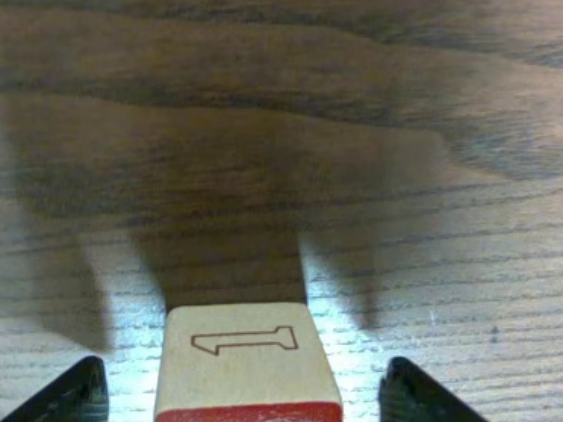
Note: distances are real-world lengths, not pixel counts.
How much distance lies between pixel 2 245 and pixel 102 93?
0.117 feet

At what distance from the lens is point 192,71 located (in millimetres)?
84

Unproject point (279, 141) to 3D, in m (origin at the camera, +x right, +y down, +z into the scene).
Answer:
(-0.001, -0.013, 0.091)

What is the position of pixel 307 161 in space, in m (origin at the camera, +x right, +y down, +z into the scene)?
(0.005, -0.009, 0.093)

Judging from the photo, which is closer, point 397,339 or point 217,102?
point 217,102

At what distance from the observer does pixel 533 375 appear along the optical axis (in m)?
0.118

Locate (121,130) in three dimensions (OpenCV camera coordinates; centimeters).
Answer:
(-2.9, -1.4, 8.6)

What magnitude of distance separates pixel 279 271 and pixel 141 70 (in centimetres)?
4.6

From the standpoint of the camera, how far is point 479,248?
10.5 cm

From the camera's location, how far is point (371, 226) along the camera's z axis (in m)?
0.099

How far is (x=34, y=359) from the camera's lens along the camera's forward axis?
98 millimetres

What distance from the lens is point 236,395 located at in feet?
0.247

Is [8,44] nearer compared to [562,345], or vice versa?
[8,44]

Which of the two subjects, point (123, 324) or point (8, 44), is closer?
point (8, 44)

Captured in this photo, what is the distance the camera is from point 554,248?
107mm

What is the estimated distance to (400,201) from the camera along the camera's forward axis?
98 millimetres

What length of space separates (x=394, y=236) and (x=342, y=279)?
0.044 feet

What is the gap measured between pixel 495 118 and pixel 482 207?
0.018 metres

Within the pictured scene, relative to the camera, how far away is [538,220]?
104 millimetres
